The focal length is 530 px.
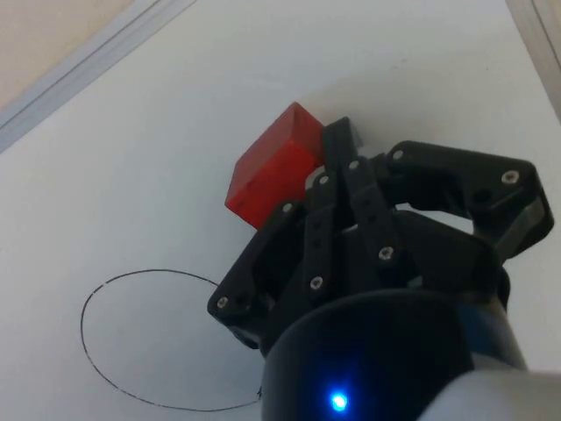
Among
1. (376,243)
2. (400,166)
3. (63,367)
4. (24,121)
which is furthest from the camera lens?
(63,367)

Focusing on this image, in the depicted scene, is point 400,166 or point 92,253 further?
point 92,253

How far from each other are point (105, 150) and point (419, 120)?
0.173m

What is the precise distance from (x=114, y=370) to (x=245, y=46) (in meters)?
0.266

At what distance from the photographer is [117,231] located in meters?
0.332

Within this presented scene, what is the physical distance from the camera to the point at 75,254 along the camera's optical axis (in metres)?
0.343

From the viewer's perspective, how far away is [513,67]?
10.53 inches

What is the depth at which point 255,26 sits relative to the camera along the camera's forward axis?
26.1 centimetres

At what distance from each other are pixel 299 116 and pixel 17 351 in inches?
11.40

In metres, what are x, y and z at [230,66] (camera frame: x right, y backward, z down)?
(-0.026, -0.272, -0.078)

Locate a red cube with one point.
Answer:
[273,166]

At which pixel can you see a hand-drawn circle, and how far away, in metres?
(158, 343), 0.386 metres

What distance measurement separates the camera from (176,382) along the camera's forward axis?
1.346ft

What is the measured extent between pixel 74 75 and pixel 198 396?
0.257 metres

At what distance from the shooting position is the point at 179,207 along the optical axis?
320 mm

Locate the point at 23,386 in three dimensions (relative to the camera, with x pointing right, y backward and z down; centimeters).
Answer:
(-20.3, -42.2, 13.1)

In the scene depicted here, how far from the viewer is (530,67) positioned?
268 mm

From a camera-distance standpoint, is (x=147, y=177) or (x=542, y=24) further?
(x=147, y=177)

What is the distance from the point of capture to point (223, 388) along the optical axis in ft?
1.353
